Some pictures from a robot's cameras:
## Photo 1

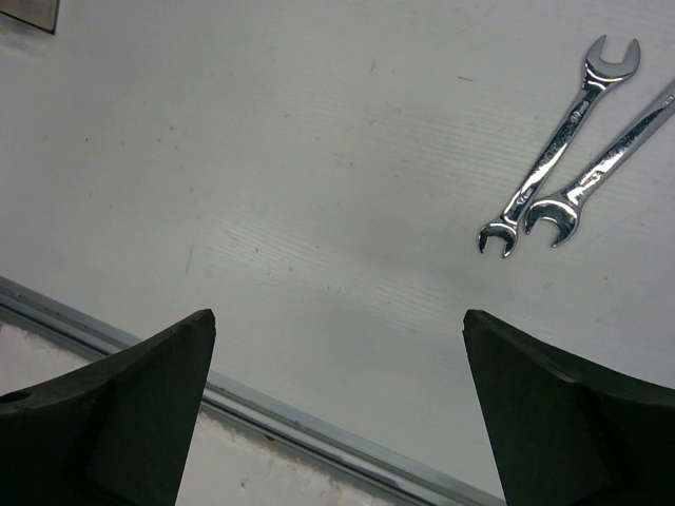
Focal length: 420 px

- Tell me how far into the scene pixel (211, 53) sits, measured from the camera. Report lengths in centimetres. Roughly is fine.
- about 32 centimeters
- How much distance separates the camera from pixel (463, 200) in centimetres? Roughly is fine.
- about 28 centimeters
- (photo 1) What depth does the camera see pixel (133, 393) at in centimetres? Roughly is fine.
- about 9 centimeters
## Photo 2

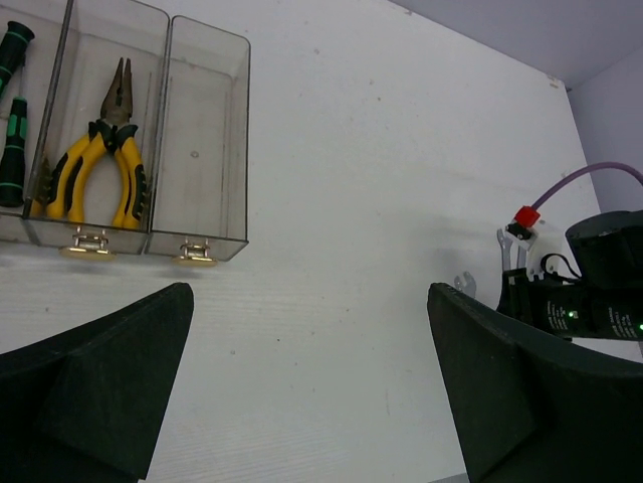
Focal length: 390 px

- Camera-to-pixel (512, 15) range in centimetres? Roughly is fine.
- about 68 centimeters
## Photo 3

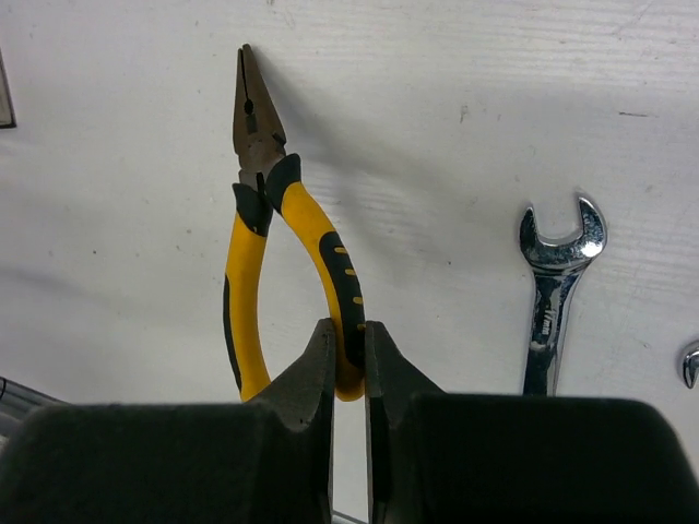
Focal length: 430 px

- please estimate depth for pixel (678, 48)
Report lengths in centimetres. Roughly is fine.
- about 15 centimeters
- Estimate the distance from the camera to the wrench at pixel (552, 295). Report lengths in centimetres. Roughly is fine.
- about 19 centimeters
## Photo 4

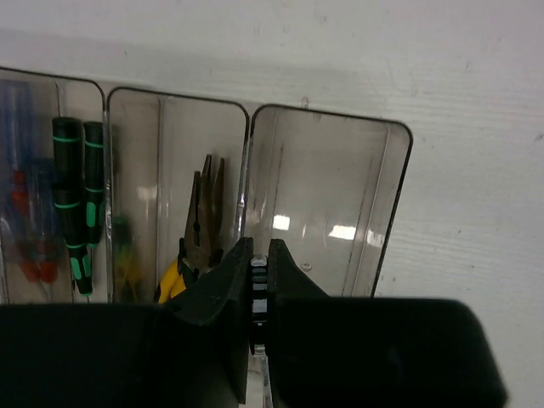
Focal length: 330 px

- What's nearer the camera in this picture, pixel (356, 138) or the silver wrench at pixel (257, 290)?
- the silver wrench at pixel (257, 290)
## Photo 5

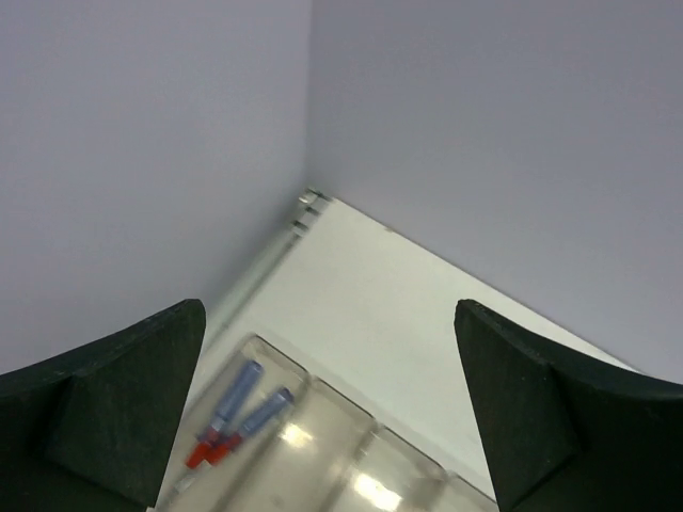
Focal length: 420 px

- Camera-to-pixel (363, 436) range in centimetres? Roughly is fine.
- about 44 centimeters
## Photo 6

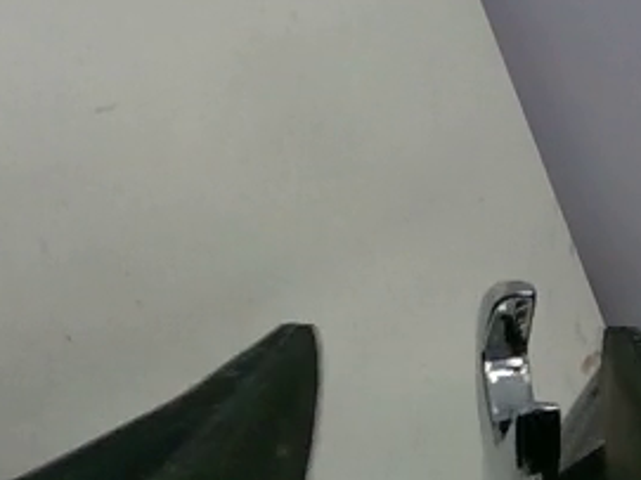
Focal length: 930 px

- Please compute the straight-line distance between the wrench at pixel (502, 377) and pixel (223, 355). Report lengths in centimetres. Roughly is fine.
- about 27 centimeters
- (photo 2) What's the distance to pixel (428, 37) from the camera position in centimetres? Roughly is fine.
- about 65 centimeters
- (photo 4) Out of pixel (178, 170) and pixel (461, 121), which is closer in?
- pixel (461, 121)
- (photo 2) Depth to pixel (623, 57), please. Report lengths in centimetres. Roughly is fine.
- about 80 centimeters
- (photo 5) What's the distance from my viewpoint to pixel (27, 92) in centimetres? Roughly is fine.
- about 21 centimeters
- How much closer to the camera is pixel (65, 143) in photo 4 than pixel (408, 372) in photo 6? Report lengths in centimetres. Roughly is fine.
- 25 centimeters
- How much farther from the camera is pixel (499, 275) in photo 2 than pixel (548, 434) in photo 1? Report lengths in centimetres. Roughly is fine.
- 48 centimeters
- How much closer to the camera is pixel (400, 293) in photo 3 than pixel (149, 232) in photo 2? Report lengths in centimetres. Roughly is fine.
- 8 centimeters
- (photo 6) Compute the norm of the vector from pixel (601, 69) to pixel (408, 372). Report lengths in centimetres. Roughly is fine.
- about 35 centimeters
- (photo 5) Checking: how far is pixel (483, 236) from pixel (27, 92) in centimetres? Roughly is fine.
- about 42 centimeters
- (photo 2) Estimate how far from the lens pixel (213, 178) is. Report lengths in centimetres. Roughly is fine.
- about 40 centimeters
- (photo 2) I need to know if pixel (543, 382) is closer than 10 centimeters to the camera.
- yes
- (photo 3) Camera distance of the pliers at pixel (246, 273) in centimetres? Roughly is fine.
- about 17 centimeters
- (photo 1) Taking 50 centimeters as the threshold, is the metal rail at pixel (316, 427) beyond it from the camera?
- no
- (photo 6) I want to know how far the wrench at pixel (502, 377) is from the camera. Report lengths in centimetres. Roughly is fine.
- about 12 centimeters
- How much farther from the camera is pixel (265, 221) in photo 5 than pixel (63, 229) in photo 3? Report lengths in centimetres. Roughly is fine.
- 24 centimeters
